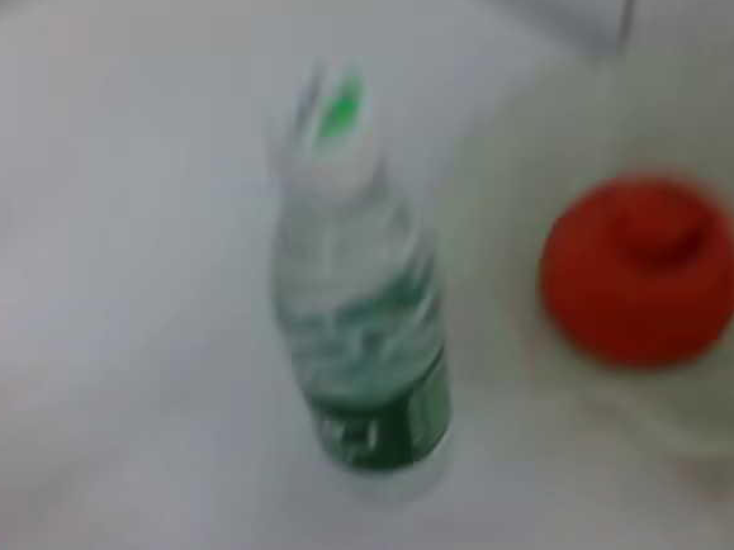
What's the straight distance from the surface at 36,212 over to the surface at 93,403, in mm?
155mm
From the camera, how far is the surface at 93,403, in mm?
382mm
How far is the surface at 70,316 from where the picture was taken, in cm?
41.8cm
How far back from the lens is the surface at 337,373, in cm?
26.2cm
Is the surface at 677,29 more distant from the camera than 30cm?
yep
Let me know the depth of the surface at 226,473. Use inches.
13.8in
